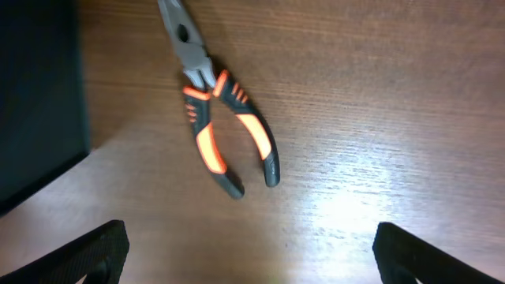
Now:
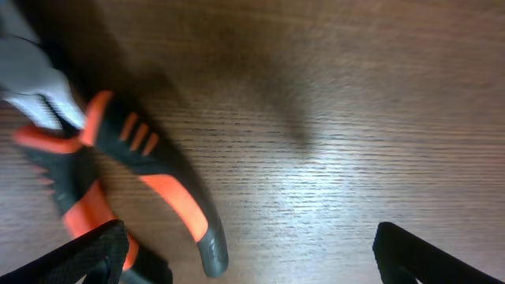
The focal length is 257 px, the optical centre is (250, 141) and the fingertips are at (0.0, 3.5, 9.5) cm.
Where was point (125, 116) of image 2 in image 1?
[234, 84]
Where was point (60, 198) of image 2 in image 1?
[196, 126]
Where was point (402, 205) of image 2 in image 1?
[401, 158]
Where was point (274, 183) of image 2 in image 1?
[311, 132]
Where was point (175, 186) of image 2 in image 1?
[256, 122]
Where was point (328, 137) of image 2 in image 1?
[347, 103]
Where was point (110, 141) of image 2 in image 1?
[227, 93]
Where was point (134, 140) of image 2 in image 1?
[238, 95]
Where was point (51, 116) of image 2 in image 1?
[201, 80]
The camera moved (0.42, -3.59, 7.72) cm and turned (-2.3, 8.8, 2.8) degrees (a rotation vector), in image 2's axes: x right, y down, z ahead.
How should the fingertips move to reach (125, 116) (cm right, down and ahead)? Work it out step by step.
In image 1: (234, 84)
Lens distortion: small
With the camera's turn undone = (234, 84) rotated by (2.3, -8.8, -2.8) degrees = (190, 73)
Disparity in x = 190 - 125 = 65 px
Pixels from centre = 190 - 250 = -60 px
Depth = (focal length * move right - pixels from centre * move ahead) / disparity = (257 * 0.42 - (-60) * 7.72) / 65 = (107.94 - (-463.2)) / 65 = 571.14 / 65 = 8.8 cm
Right of the camera = (x - centre x) * depth / focal length = (125 - 250) * 8.8 / 257 = -4.3 cm
Down from the camera = (y - centre y) * depth / focal length = (116 - 141) * 8.8 / 257 = -0.9 cm
From the fingertips = (right, down, depth) - fingertips = (-4.3, -0.9, 8.8) - (0.0, 3.5, 9.5) = (-4.3, -4.4, -0.7) cm
If I closed now, would that point be between the fingertips? no
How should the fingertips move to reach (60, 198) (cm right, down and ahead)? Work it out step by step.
In image 1: (196, 126)
Lens distortion: small
With the camera's turn undone = (196, 126) rotated by (2.3, -8.8, -2.8) degrees = (152, 118)
Disparity in x = 152 - 60 = 92 px
Pixels from centre = 152 - 250 = -98 px
Depth = (focal length * move right - pixels from centre * move ahead) / disparity = (257 * 0.42 - (-98) * 7.72) / 92 = (107.94 - (-756.56)) / 92 = 864.5 / 92 = 9.4 cm
Right of the camera = (x - centre x) * depth / focal length = (60 - 250) * 9.4 / 257 = -6.9 cm
Down from the camera = (y - centre y) * depth / focal length = (198 - 141) * 9.4 / 257 = 2.1 cm
From the fingertips = (right, down, depth) - fingertips = (-6.9, 2.1, 9.4) - (0.0, 3.5, 9.5) = (-6.9, -1.4, -0.1) cm
If I closed now, would that point be between the fingertips? no
